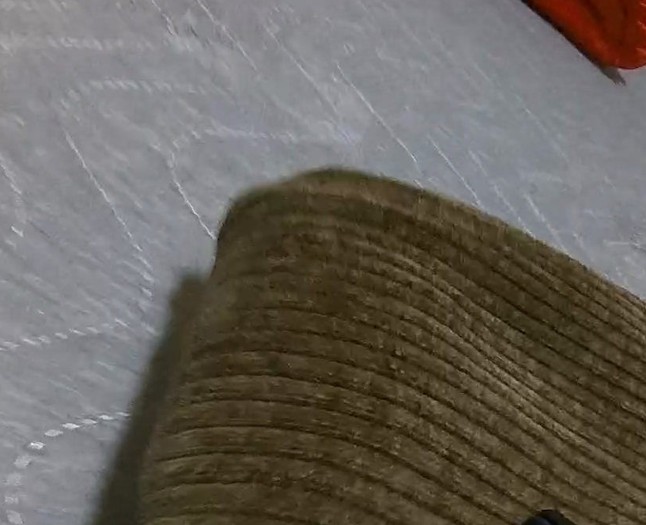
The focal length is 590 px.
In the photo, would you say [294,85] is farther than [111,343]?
Yes

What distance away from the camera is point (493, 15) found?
596mm

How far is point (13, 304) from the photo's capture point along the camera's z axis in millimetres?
153

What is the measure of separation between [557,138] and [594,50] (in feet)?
1.449

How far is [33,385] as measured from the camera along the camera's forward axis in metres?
0.144

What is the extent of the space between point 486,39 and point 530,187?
0.701 feet

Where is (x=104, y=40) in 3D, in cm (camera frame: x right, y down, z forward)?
(-9.7, -10.2, 23.8)

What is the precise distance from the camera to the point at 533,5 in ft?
2.510

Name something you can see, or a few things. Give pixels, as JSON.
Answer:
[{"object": "olive-brown corduroy pants", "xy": [428, 417]}]

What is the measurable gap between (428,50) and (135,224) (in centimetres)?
30.3

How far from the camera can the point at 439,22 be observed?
47.2 centimetres

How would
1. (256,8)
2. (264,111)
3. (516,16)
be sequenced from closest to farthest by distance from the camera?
(264,111), (256,8), (516,16)

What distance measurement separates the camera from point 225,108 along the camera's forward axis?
9.93 inches

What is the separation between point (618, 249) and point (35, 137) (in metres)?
0.399

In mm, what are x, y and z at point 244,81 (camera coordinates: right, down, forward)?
(-38, -87, 271)

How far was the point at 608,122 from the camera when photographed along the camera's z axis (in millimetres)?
619

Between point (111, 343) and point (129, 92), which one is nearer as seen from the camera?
point (111, 343)

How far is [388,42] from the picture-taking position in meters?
0.386
